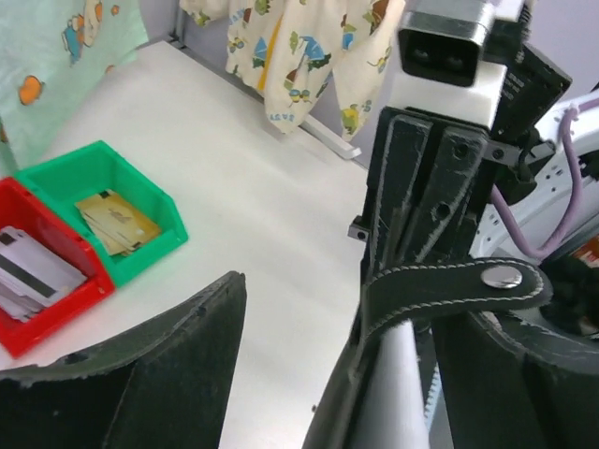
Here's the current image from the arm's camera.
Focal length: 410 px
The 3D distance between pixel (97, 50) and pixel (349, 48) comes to thirty-eight centimetres.
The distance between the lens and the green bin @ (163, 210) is fifty-nine centimetres.
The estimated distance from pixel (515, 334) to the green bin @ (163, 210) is fifty-six centimetres.
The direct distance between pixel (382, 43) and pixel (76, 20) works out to forty-one centimetres.
